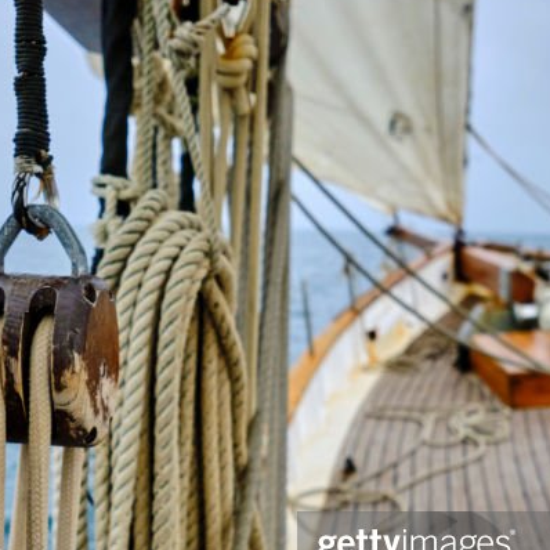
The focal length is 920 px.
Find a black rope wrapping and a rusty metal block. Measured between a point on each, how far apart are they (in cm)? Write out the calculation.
Black rope wrapping: at (116, 60), depth ~ 114.4 cm
Rusty metal block: at (67, 344), depth ~ 79.9 cm
Difference in the image plane ~ 38.0 cm
Depth difference = 114.4 - 79.9 = 34.5 cm
Total distance = sqrt(difference in the image plane**2 + depth difference**2) = sqrt(38.0**2 + 34.5**2) = 51.3 cm
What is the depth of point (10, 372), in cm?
80.9
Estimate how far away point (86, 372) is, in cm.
81.5
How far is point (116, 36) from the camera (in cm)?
114.7
